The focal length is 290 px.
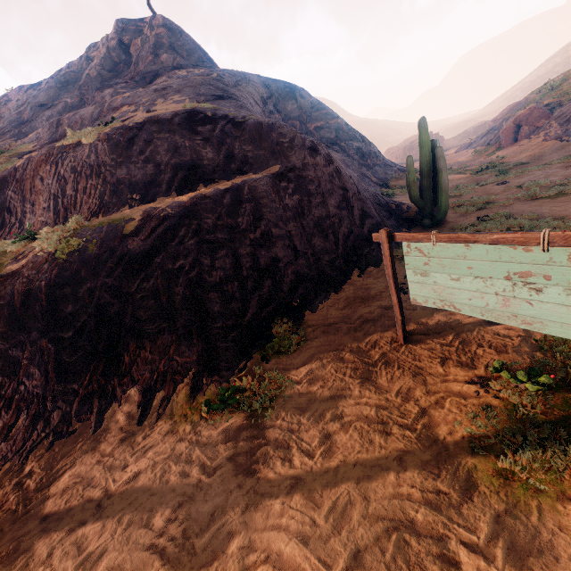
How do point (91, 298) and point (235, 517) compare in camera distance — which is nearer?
point (235, 517)

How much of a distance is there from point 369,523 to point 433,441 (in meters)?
1.28

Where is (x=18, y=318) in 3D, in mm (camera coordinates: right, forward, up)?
(-5725, 6117, -698)

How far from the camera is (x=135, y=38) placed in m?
26.4

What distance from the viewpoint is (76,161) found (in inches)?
389

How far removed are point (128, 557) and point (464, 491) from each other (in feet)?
12.2

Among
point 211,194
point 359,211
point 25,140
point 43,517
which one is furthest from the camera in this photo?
point 25,140

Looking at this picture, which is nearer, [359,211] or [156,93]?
[359,211]

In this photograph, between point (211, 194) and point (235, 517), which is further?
point (211, 194)

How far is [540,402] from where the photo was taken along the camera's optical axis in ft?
12.1

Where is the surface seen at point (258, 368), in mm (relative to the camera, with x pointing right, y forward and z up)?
(-529, 5555, -1623)

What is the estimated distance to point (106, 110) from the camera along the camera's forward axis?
55.6 ft

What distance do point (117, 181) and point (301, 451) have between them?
972cm

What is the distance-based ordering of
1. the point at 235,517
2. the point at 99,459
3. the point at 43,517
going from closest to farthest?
the point at 235,517, the point at 43,517, the point at 99,459

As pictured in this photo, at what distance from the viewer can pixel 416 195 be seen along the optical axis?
11.3 m

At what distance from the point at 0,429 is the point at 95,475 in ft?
8.69

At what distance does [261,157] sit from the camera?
414 inches

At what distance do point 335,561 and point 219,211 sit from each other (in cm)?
719

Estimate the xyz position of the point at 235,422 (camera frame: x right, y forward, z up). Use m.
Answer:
(-0.82, 4.63, -2.22)

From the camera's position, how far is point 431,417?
13.0 ft

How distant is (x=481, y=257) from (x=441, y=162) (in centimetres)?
853

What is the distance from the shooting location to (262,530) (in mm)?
3219

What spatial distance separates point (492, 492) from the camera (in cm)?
294
